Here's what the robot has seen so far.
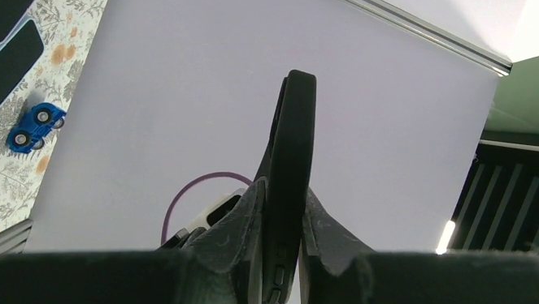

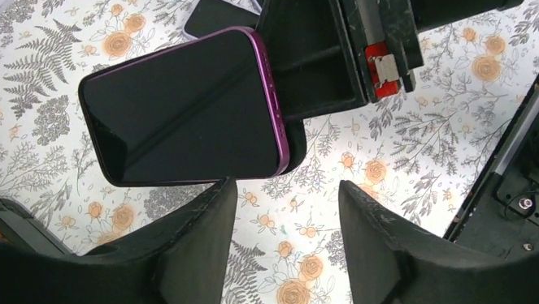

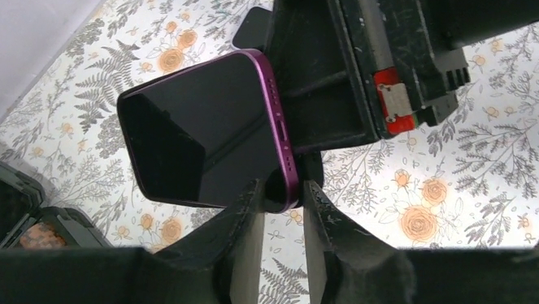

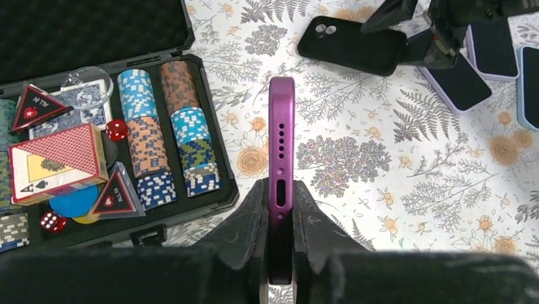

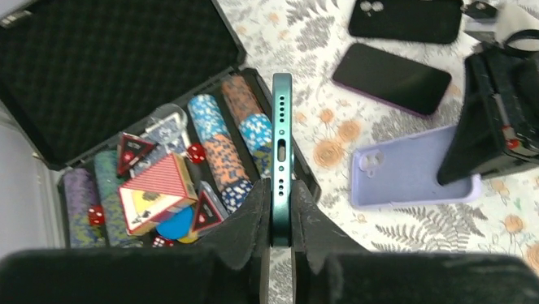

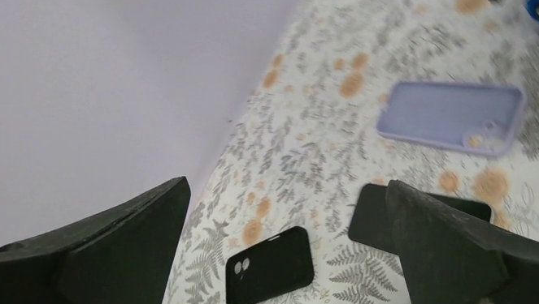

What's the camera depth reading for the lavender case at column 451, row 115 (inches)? 14.6
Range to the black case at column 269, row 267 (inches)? 18.5
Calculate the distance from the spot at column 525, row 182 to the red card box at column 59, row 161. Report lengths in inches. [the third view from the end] 23.4
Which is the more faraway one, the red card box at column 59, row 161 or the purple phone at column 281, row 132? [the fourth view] red card box
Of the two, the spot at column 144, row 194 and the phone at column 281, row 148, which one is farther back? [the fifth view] spot at column 144, row 194
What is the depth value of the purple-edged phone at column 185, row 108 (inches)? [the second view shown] 7.1
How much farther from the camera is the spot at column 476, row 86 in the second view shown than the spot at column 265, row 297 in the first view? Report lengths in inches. 13.9
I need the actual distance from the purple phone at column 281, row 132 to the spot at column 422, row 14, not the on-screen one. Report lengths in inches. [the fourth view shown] 22.4
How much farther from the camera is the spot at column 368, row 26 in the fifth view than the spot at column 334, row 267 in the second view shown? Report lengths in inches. 2.7
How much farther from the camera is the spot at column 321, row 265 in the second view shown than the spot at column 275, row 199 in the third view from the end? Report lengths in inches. 12.7
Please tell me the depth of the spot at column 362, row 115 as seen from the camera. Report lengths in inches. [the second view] 18.5
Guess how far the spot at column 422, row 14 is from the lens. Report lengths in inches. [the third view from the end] 22.5
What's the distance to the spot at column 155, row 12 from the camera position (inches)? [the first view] 30.3
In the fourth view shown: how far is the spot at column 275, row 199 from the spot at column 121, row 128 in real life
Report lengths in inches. 13.5
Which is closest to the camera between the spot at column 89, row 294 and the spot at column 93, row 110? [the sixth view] spot at column 89, row 294
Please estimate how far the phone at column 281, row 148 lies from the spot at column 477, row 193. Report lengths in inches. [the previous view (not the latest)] 9.1
